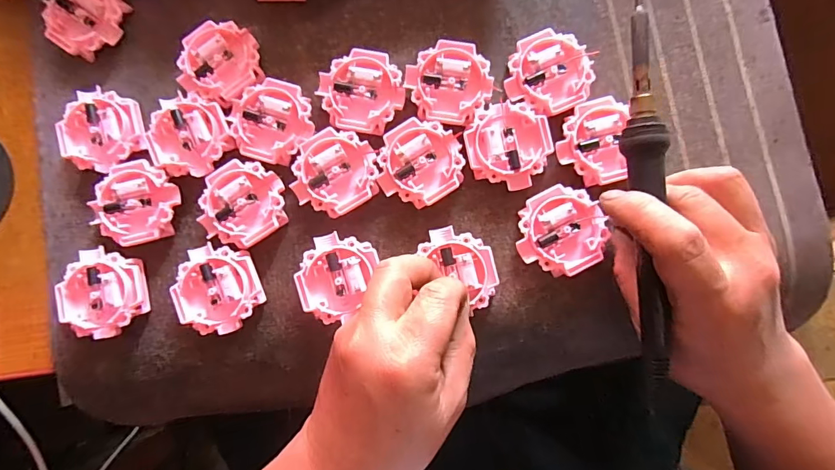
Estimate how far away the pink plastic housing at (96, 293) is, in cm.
27.4
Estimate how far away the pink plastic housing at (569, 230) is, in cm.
26.6
